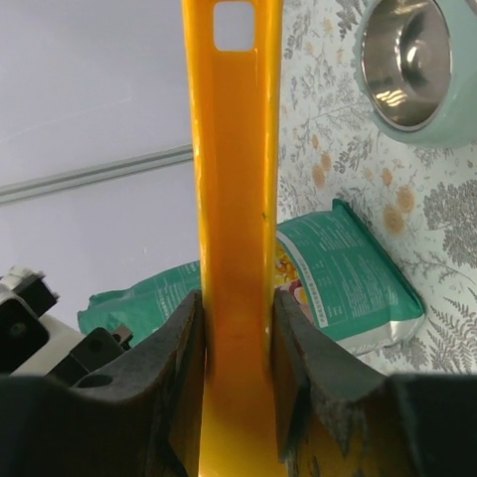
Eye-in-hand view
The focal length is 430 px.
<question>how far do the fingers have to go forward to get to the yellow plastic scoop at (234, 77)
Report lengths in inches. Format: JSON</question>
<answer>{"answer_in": 0.5}</answer>
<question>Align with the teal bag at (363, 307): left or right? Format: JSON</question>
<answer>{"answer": "right"}</answer>
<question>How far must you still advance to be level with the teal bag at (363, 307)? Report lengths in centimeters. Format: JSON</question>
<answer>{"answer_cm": 18.2}</answer>
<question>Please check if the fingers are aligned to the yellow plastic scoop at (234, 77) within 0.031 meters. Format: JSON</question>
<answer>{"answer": false}</answer>
